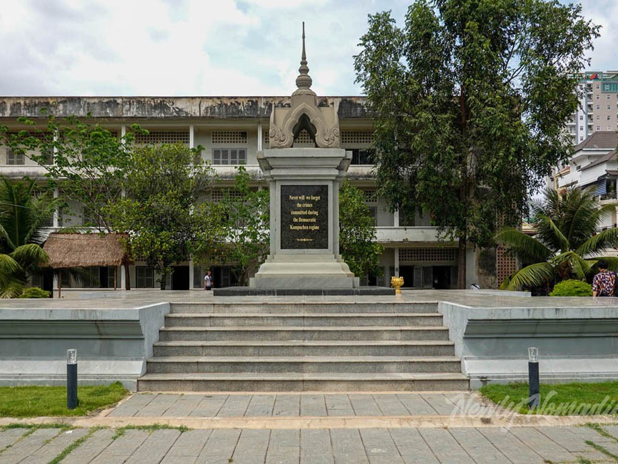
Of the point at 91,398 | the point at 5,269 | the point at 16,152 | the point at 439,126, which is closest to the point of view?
the point at 91,398

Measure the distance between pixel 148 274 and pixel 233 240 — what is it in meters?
8.81

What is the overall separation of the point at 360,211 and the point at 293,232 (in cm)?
1133

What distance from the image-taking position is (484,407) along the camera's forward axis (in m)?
6.97

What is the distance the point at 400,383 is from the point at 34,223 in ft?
56.0

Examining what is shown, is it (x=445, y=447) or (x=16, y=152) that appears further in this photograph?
(x=16, y=152)

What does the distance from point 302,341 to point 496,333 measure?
2.87m

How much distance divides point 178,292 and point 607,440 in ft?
40.6

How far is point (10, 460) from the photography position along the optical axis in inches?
210

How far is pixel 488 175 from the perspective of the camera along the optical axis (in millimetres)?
22678

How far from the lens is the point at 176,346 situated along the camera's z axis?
8557 millimetres

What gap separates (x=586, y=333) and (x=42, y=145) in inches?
1016

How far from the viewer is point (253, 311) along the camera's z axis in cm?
962

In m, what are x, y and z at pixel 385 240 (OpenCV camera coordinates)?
(4.20, 0.46, 31.62)

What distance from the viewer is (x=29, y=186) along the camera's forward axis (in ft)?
70.4

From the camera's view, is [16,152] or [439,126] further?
[16,152]

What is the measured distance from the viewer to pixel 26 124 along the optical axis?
33.1 m

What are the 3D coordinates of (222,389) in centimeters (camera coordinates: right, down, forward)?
(-119, 216, 791)

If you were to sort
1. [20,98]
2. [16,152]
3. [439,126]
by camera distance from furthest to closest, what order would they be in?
1. [20,98]
2. [16,152]
3. [439,126]

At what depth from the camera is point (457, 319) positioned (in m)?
8.48

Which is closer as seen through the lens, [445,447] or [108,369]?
[445,447]

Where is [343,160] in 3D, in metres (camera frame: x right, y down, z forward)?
(0.80, -1.65, 13.29)

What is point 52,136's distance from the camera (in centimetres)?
3116
